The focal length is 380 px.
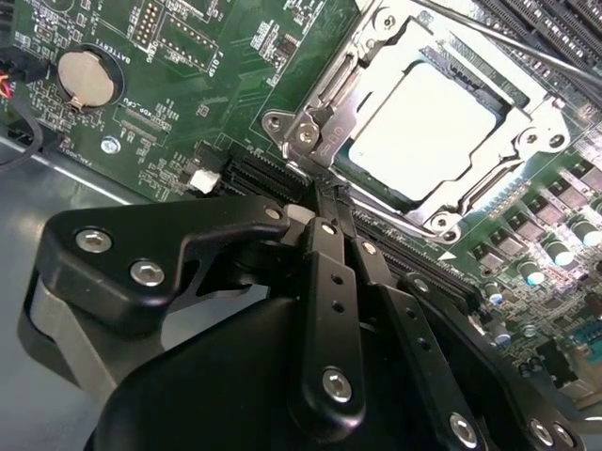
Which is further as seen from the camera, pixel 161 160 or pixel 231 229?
pixel 161 160

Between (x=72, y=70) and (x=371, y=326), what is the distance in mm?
134

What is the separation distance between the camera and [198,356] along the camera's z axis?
0.209 feet

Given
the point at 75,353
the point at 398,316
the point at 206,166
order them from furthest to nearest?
the point at 206,166 → the point at 398,316 → the point at 75,353

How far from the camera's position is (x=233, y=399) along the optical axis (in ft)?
0.195

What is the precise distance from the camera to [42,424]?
0.781ft

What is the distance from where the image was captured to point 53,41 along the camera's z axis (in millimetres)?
133

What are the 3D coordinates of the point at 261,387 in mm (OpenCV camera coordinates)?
(-7, 28, 64)

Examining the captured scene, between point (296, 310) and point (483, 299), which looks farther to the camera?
point (483, 299)

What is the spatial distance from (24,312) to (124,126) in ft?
0.313

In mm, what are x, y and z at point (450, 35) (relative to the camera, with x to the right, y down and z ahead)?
(50, -62, 122)

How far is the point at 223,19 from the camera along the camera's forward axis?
4.96 inches

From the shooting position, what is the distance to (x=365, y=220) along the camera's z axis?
0.168 metres

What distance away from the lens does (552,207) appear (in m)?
0.151

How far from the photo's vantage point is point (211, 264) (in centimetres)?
9.6

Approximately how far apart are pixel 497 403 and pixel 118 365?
0.081 metres

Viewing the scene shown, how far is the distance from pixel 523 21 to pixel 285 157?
0.092 metres
